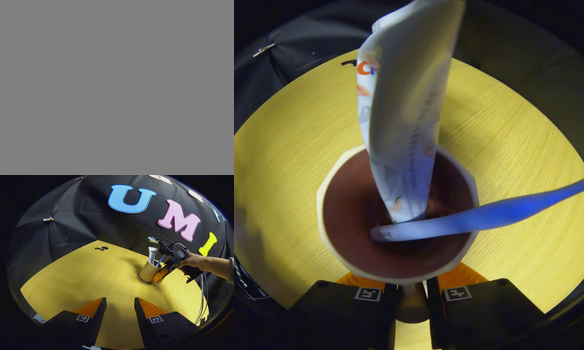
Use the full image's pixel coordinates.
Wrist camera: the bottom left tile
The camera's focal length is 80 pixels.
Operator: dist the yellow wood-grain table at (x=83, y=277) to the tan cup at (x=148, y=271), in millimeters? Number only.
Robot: 284
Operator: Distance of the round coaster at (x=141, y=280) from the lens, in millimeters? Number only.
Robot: 361
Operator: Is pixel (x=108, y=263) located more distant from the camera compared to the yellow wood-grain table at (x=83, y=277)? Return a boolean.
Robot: true
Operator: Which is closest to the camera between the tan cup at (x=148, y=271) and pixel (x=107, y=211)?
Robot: tan cup at (x=148, y=271)
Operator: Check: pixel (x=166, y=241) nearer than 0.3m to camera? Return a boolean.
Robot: false
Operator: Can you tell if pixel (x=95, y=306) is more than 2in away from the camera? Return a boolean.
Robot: true
